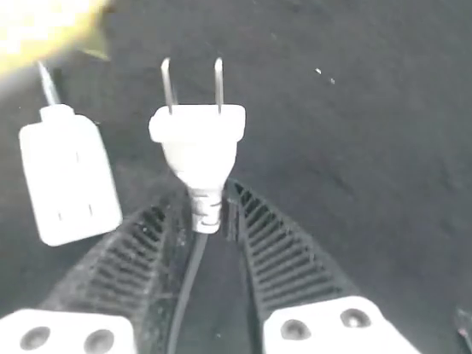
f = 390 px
Before I go further, how long is the white outlet socket in m? Answer in JSON. -> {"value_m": 0.059}
Now find how far the white outlet socket at [69, 180] is from the white two-prong plug at [197, 136]. Measure in m. Answer in JSON. -> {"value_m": 0.080}
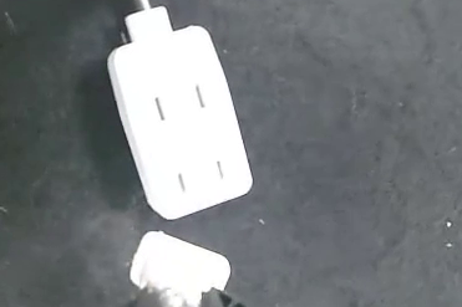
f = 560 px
Before I go further, how long is the white outlet block in m? Answer in JSON. -> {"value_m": 0.056}
